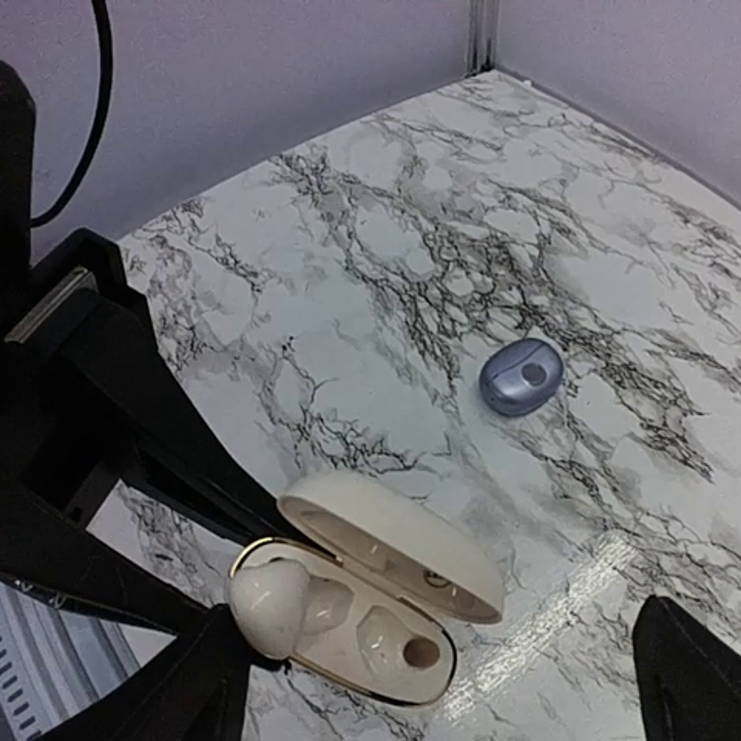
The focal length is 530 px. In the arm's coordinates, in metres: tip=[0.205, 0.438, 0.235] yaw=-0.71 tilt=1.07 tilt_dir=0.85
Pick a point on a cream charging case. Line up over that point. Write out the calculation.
Cream charging case: pixel (365, 629)
Where the gripper would land: (443, 643)
Error right in the image ≈ -0.017 m
Error up in the image ≈ 0.003 m
Image right, in the arm's axes = (cos(yaw), sin(yaw)) = (cos(-0.71), sin(-0.71)) = (0.758, -0.652)
Image up, in the arm's axes = (-sin(yaw), cos(yaw)) = (0.652, 0.758)
Move = error right × image right + error up × image up = -0.017 × (0.758, -0.652) + 0.003 × (0.652, 0.758) = (-0.011, 0.013) m
Goal = tip + move = (0.205, 0.438) + (-0.011, 0.013) = (0.194, 0.451) m
Length of the move = √((-0.011)² + 0.013²) = 0.017 m
Lined up before moving (within 0.02 m)? 0.017 < 0.02, so yes
